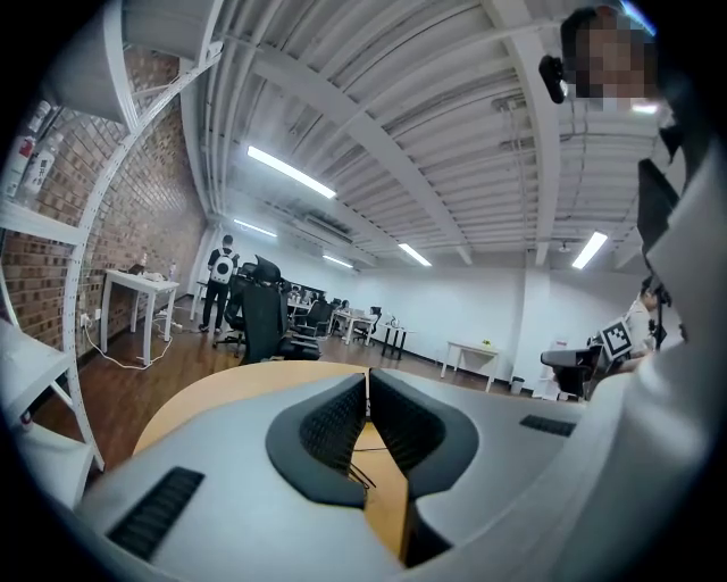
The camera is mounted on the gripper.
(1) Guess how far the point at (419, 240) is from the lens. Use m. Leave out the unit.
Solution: 3.87
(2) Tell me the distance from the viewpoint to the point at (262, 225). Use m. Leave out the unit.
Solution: 3.65
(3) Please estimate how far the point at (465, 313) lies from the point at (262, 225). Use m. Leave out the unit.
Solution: 5.20
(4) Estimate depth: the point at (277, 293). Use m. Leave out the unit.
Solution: 1.38
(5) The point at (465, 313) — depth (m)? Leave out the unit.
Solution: 3.61
